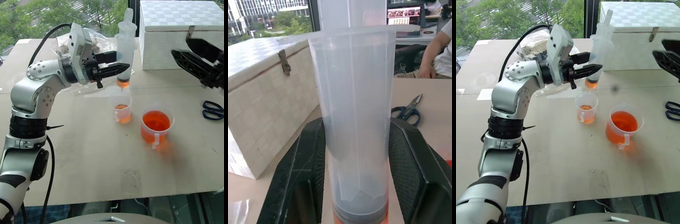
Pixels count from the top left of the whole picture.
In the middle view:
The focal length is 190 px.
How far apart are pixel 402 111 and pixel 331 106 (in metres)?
0.39

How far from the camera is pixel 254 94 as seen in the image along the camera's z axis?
28.6 centimetres

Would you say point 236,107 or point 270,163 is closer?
point 236,107

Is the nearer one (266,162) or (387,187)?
(387,187)

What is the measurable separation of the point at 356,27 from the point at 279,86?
29.7cm

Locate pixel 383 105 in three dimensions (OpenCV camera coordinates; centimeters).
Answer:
(1.9, -0.3, 8.2)

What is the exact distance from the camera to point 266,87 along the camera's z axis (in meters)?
0.31

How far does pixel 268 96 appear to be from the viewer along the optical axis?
315 mm

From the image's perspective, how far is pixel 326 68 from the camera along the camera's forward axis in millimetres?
77

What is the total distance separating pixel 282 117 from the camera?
355 millimetres

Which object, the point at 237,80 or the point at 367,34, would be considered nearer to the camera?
the point at 367,34

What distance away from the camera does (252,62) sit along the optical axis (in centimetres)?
29.0

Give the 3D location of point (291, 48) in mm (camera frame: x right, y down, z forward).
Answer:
(-97, -127, 363)

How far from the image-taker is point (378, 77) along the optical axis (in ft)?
0.25

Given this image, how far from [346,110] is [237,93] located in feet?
0.76

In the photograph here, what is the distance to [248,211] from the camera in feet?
0.89

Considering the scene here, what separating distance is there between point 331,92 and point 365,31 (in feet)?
0.09
